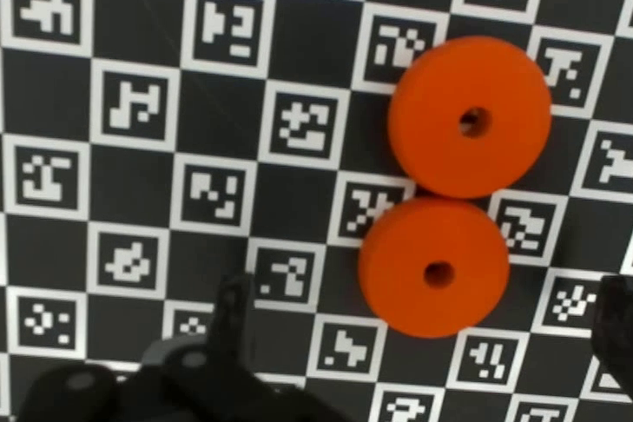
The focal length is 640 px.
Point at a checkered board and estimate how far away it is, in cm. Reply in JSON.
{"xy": [74, 77], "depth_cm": 14.7}
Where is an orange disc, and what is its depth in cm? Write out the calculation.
Position in the image: (471, 99)
Opposite edges: (388, 117), (550, 117)
Size in the image = 550 - 388 = 162 px
Physical size: about 3.7 cm
Distance from the camera = focal length * physical size / size in the image = 640 * 3.7 / 162 = 14.6 cm
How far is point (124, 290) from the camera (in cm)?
16.5
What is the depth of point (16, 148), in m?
0.151
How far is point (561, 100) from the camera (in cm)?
15.4
